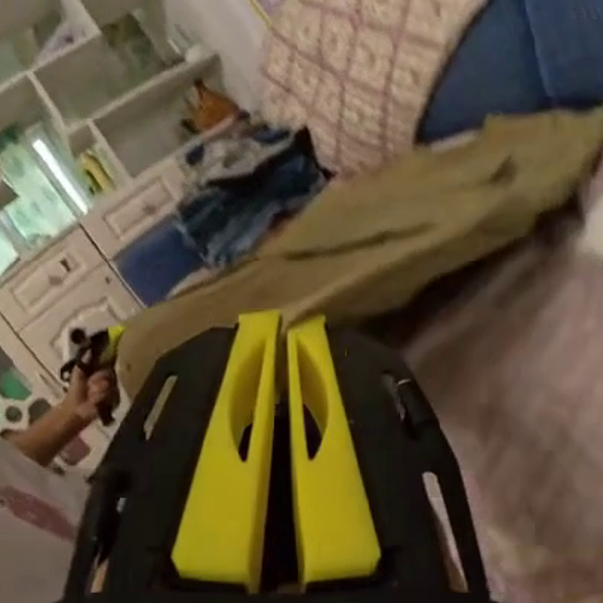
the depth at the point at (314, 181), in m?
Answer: Looks like 1.88 meters.
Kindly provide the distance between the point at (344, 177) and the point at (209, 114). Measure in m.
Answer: About 1.69 meters.
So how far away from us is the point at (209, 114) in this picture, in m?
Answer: I'd estimate 3.00 meters.
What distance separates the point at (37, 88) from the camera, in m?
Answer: Somewhere near 2.31 meters.
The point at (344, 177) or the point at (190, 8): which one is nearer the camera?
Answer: It looks like the point at (344, 177) is nearer.
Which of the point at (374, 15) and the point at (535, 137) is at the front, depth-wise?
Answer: Closer: the point at (535, 137)
